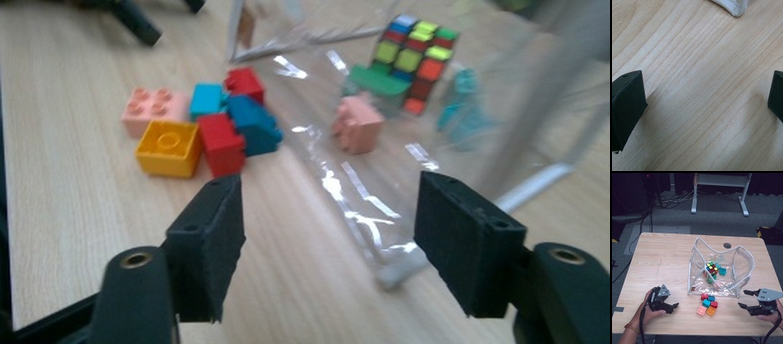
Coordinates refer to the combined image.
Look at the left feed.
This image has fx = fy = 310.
From the image, the width of the pink brick @ 357,123 is estimated at 1.3 inches.
Along the camera's viewing axis, the pink brick @ 357,123 is 8.5 inches out.
